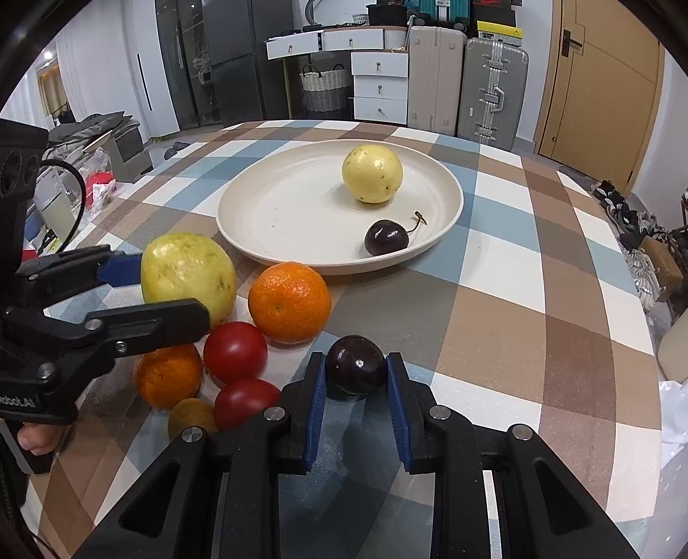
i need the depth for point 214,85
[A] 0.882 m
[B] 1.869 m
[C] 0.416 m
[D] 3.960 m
B

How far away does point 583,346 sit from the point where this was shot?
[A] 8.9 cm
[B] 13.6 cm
B

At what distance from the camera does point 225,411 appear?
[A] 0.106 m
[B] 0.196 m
A

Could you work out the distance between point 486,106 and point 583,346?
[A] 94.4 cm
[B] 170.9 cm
B

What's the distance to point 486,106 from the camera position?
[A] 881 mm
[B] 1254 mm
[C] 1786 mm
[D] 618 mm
B

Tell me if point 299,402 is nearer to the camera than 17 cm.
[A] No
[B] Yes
B

